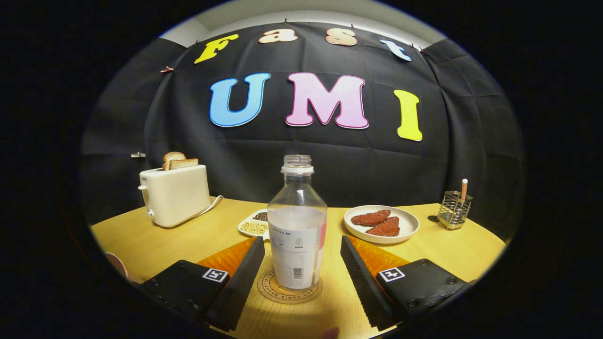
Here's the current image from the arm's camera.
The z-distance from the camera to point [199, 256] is 20 centimeters.
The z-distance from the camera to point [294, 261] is 13 centimeters.
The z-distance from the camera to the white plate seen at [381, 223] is 33 centimeters.
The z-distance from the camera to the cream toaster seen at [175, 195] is 29 centimeters.
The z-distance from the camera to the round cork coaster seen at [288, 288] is 14 centimeters.
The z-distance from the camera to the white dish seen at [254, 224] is 32 centimeters.
